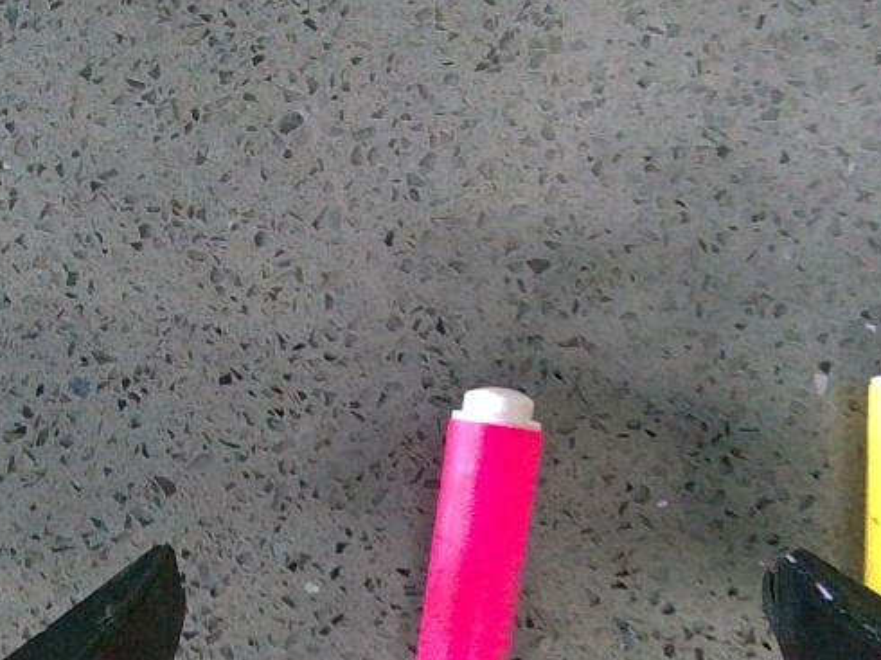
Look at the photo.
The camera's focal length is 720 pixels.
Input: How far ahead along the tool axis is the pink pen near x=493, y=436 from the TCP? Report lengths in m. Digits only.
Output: 0.020
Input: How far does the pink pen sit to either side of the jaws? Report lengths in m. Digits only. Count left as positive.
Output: -0.006
